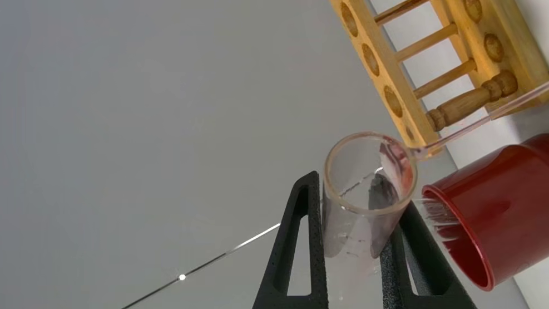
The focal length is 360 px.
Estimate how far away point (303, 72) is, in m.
0.433
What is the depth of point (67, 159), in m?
0.434
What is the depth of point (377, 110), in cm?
44.0
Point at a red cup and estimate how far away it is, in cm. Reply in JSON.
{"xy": [527, 196], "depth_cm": 21.5}
